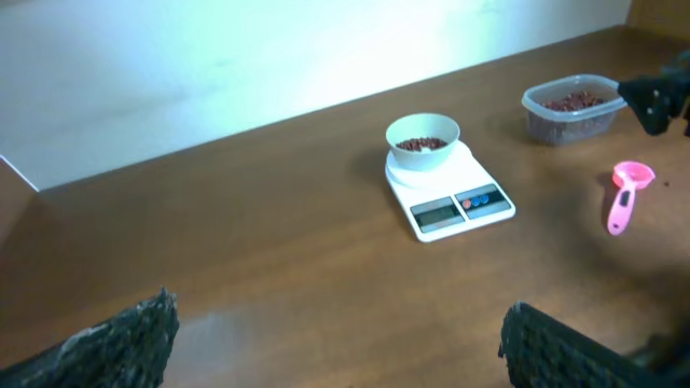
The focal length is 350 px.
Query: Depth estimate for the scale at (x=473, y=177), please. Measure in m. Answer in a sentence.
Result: The scale at (x=473, y=177) lies at roughly 0.567 m from the camera.
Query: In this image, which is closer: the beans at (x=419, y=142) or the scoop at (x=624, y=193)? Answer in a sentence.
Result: Of the two, the beans at (x=419, y=142) and the scoop at (x=624, y=193), the one nearest the camera is the scoop.
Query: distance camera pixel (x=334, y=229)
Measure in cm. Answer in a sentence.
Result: From the viewpoint of this photo, pixel (x=334, y=229) is 56.4 cm away.
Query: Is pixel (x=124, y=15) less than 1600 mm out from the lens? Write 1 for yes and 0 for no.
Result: 1
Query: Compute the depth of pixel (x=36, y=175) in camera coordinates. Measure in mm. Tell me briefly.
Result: The z-distance from the camera to pixel (x=36, y=175) is 796 mm.
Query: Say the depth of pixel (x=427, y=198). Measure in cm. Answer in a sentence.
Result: The estimated depth of pixel (x=427, y=198) from the camera is 54.9 cm.
